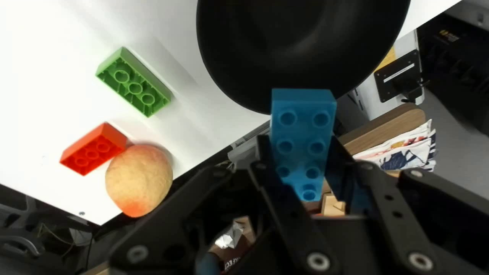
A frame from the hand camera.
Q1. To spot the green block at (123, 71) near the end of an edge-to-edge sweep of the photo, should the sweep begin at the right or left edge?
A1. Right

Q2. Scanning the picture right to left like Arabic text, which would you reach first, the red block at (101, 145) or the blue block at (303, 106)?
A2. The blue block

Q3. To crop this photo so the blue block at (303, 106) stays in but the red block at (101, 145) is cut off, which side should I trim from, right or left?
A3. Left

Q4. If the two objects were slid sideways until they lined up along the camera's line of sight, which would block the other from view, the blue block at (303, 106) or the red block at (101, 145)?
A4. The blue block

